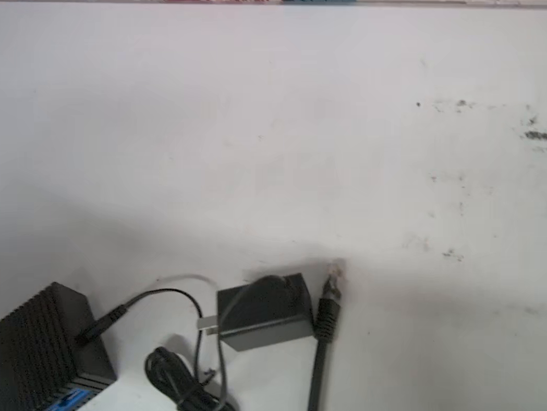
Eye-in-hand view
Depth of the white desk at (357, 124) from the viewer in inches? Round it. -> 11 inches
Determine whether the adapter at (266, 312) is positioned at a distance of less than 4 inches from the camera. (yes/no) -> No
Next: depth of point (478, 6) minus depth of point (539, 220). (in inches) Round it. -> 5 inches
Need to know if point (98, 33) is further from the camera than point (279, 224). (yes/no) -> Yes
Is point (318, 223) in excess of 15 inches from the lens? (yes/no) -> No
